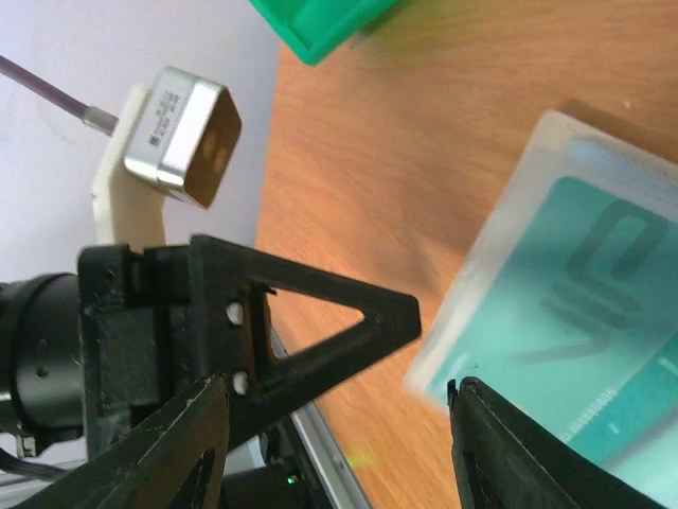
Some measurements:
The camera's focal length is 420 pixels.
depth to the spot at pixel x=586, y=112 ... 134 millimetres
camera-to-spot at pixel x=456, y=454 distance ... 93 millimetres
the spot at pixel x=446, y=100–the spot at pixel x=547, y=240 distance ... 85 millimetres
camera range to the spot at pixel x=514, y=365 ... 158 millimetres
